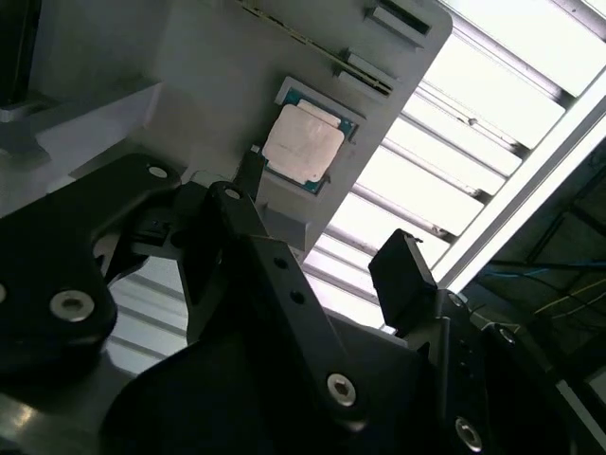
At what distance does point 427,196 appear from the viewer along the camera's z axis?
277 millimetres

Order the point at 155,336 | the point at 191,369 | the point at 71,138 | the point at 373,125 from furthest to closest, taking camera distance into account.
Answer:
the point at 155,336
the point at 373,125
the point at 71,138
the point at 191,369

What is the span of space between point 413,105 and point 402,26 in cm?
6.0

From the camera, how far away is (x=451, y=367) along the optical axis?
3.21 inches

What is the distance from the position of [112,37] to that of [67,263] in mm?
211

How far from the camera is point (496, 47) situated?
230 mm

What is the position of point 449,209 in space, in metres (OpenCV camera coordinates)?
(0.111, -0.012, 0.281)

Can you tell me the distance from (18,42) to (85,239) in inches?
8.73

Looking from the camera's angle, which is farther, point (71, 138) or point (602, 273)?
point (602, 273)

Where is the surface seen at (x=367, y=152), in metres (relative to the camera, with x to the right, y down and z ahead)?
(0.045, -0.050, 0.255)

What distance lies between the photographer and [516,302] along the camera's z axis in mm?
1339

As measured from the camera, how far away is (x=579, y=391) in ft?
3.76

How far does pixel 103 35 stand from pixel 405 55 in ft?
0.60

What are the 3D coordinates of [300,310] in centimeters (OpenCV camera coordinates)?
(0.0, 1.7, 7.4)

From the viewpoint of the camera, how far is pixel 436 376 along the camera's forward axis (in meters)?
0.08

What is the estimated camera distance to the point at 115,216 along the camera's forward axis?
8.1 centimetres

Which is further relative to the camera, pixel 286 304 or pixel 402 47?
pixel 402 47

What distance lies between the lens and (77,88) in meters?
0.24

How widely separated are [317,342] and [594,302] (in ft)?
5.48

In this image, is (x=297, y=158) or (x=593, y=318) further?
(x=593, y=318)

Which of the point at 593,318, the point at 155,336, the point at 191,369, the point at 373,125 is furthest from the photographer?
the point at 593,318

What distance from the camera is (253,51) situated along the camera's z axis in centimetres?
22.5

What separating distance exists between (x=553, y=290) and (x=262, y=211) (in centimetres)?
141.1
